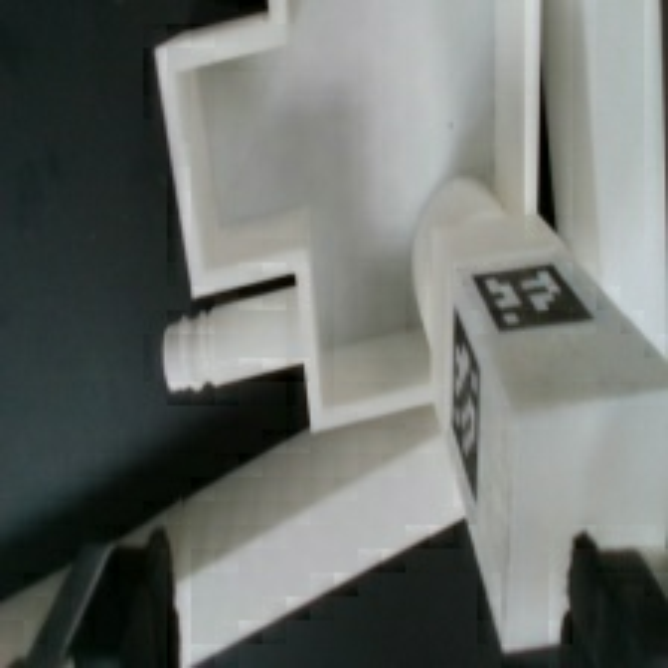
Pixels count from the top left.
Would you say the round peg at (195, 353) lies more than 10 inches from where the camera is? No
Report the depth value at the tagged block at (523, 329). 3.9 inches
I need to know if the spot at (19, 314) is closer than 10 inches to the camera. Yes
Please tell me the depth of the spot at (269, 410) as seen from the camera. 7.1 inches
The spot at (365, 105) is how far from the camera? 6.1 inches
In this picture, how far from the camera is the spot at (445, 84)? 6.1 inches
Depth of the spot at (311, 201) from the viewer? 6.4 inches
